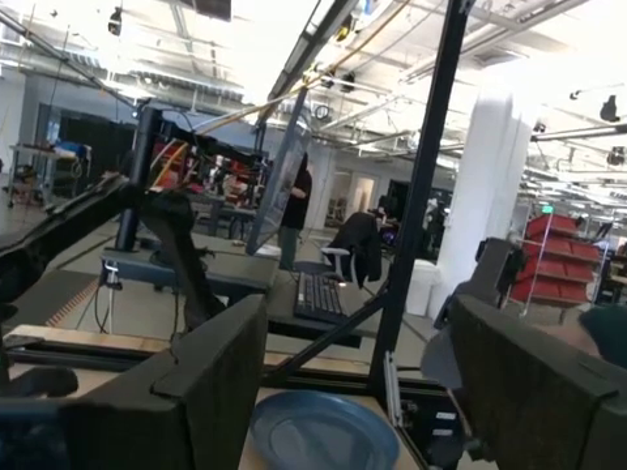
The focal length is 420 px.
Prompt: Can you tell how far the surface at <409, 136> is from the camera?
Response: 5.35 m

Prompt: Can you tell how far the surface at <106, 312> is from the camera?
Response: 1.33 m

Prompt: Can you tell how far the surface at <174, 52> is from the camera?
Response: 5.34 m

Prompt: Can you tell how far the surface at <321, 375> is from the camera?
Response: 0.94 m

Prompt: Can you tell how far the surface at <583, 62> is from the camera?
Response: 3.96 m

Prompt: Can you tell how far the surface at <290, 370> is from the camera?
Response: 0.90 m

Prompt: what is distance of the surface at <545, 64> to the camera
Response: 3.99 m

